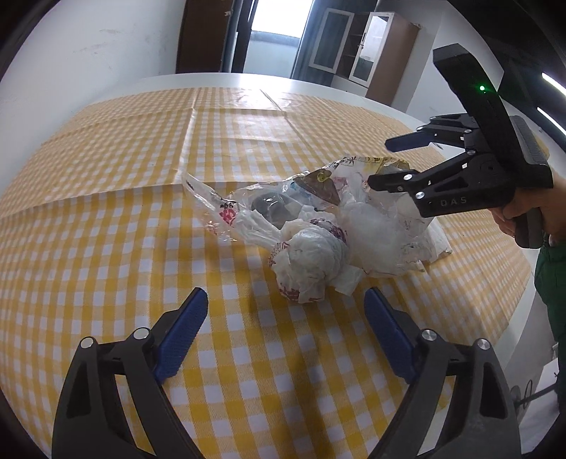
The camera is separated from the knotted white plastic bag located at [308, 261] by 0.121 meters.
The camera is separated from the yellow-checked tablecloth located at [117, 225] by 0.151 meters.
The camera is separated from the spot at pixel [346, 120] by 0.492 meters.
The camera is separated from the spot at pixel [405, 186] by 0.113 meters.
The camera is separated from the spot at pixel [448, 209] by 0.089 meters.
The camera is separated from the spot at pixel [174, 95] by 0.427 meters.
